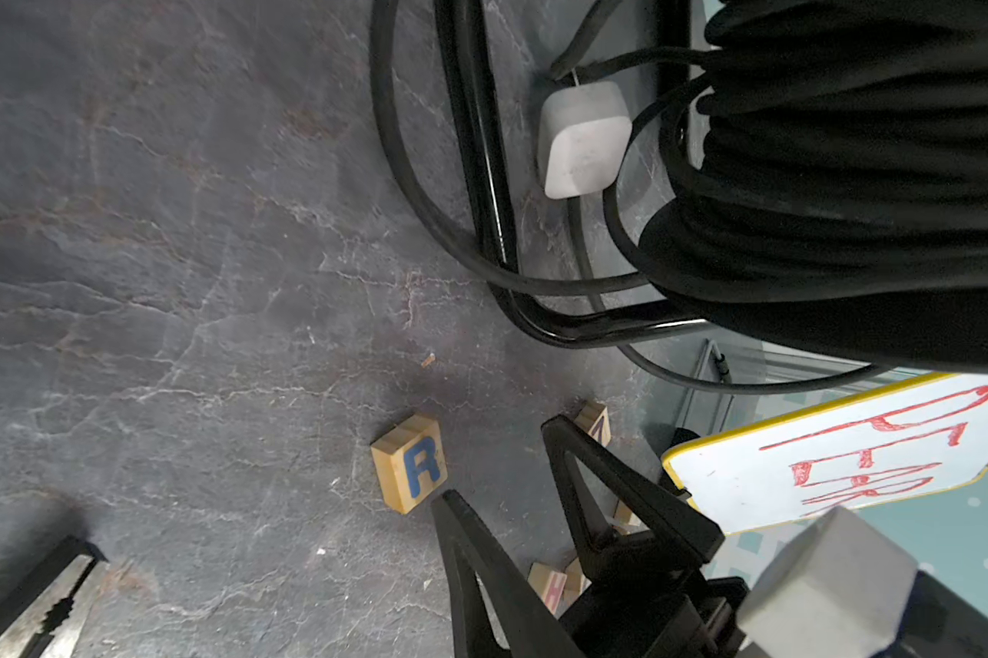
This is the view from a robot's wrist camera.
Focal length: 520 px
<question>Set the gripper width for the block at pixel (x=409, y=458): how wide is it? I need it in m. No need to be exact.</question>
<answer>0.03 meters.</answer>
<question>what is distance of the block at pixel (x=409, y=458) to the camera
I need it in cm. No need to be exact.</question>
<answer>22 centimeters.</answer>
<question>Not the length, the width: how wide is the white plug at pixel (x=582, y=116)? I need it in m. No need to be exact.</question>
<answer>0.04 meters.</answer>
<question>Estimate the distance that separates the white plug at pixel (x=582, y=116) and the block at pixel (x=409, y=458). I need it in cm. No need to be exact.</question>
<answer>16 centimeters.</answer>
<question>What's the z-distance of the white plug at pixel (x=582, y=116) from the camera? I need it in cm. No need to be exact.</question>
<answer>22 centimeters.</answer>
